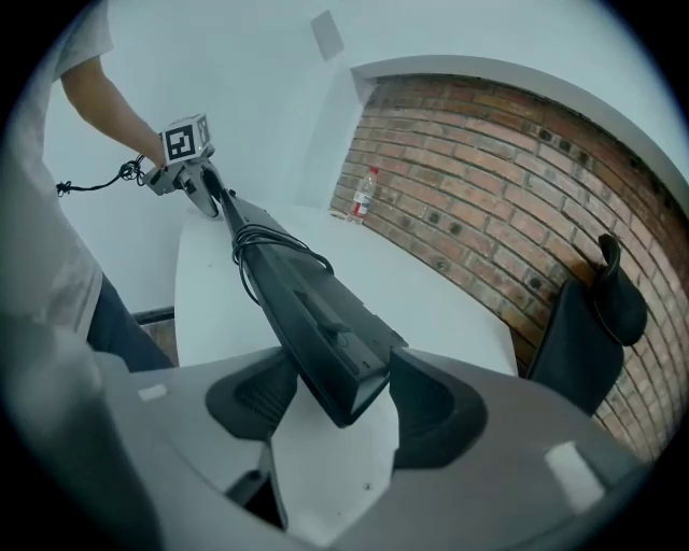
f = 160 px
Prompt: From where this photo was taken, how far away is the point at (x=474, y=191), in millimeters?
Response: 385 millimeters

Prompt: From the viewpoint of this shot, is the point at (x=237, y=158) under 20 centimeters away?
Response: no

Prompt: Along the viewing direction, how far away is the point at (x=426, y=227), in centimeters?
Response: 50.5 centimeters

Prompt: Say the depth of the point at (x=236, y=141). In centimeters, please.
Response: 43.8 centimeters

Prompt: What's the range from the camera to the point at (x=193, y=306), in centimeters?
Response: 12.5 centimeters

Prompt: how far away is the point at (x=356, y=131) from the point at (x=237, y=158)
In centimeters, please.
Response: 53.9 centimeters

